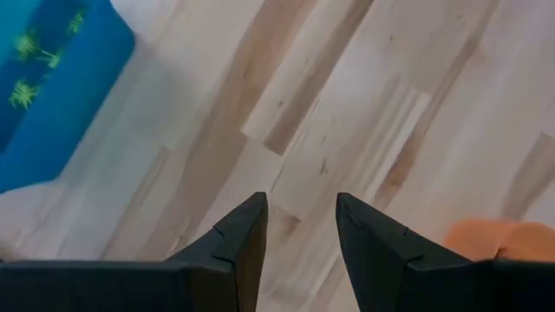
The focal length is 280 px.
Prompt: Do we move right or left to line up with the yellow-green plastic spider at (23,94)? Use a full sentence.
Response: In this image, the yellow-green plastic spider at (23,94) sits on the gripper's left.

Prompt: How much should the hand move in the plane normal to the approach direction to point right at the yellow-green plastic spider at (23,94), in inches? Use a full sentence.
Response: To center the yellow-green plastic spider at (23,94) on the tool axis, the gripper moves 10.0 in left and 0.9 in up.

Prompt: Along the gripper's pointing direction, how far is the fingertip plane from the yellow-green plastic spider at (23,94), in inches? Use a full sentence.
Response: The approach depth from the fingertips to the yellow-green plastic spider at (23,94) is about 6.8 in.

